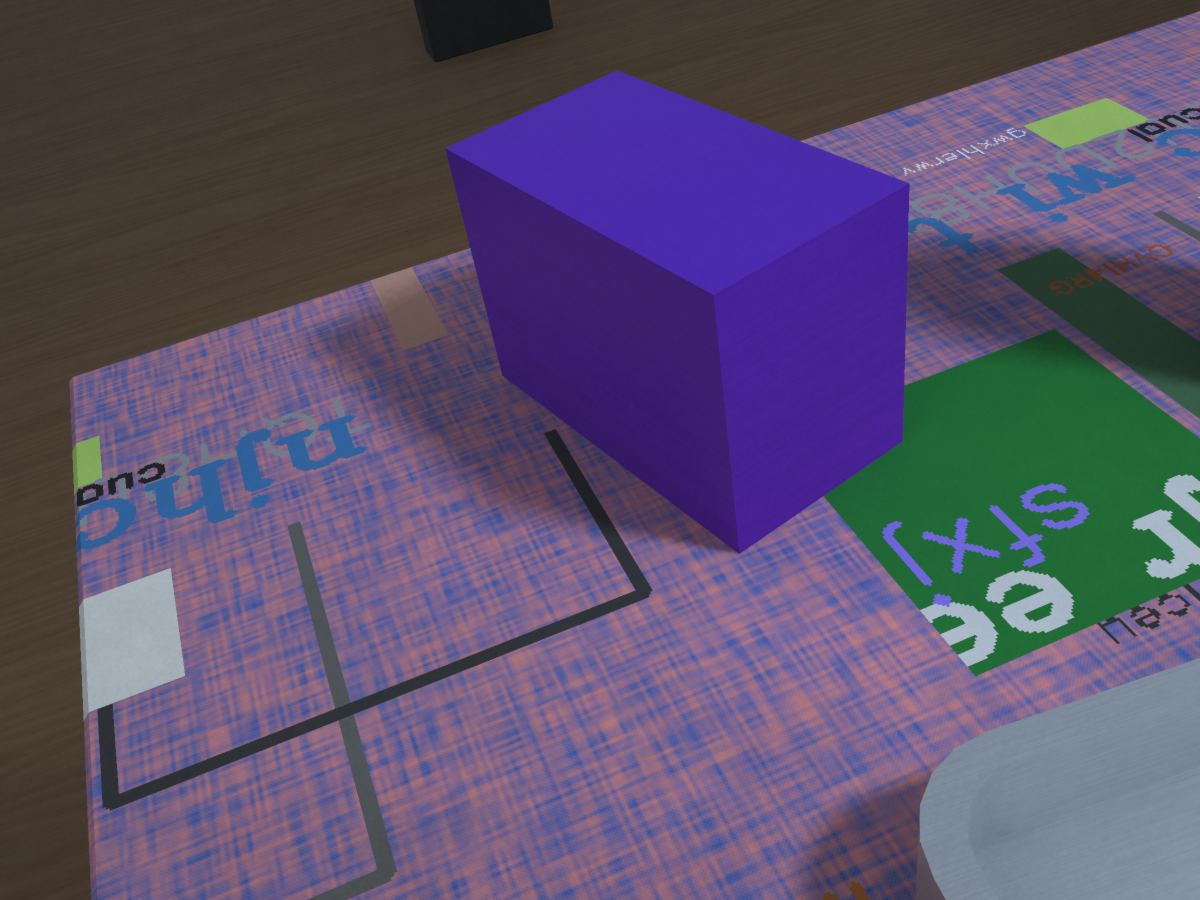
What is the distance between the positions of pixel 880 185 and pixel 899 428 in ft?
0.22

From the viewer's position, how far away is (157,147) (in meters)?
2.52

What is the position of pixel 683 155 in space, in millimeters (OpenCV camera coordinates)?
(20, -69, 274)

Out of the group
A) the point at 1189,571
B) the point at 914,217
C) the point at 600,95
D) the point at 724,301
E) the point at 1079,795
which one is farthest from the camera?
the point at 914,217

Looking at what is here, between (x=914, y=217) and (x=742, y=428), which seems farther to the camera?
(x=914, y=217)

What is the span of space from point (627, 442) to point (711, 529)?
3.2 centimetres

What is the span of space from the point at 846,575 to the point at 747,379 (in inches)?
2.08

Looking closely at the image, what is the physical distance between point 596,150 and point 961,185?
15.9 cm

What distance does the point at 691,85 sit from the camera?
7.754 ft

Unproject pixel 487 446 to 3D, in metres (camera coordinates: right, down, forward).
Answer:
(-0.031, -0.001, 0.319)

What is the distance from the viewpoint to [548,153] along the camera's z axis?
11.24 inches

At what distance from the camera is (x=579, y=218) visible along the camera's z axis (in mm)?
259

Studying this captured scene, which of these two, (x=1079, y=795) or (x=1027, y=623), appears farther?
(x=1027, y=623)

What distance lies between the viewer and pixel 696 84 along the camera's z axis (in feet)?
7.75

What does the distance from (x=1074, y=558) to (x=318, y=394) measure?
0.21 metres

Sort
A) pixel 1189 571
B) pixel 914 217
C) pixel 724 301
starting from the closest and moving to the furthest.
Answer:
pixel 724 301, pixel 1189 571, pixel 914 217

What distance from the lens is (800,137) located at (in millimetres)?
2124

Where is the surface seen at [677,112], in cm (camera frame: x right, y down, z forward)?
(1.9, -8.4, 29.2)

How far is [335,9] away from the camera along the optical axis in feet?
9.98

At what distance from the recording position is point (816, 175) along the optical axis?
0.26m

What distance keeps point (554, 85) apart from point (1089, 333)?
2280 millimetres

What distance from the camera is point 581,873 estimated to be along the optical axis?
0.22 meters
